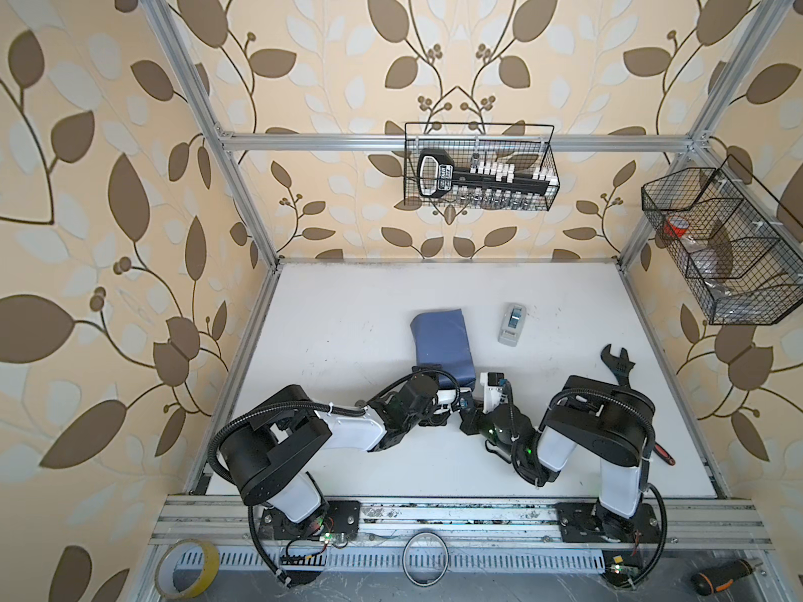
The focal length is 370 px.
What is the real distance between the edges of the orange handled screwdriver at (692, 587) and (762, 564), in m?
0.16
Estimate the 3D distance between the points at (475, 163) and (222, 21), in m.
0.59
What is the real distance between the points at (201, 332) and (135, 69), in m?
0.55
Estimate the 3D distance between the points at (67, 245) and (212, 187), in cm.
42.3
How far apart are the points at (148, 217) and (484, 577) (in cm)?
95.6
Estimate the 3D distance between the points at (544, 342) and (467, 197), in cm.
45.1
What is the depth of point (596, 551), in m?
0.72
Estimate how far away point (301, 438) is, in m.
0.46
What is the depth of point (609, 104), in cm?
87.2
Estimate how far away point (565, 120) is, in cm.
90.3
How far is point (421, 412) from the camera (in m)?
0.72
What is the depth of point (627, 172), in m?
1.00
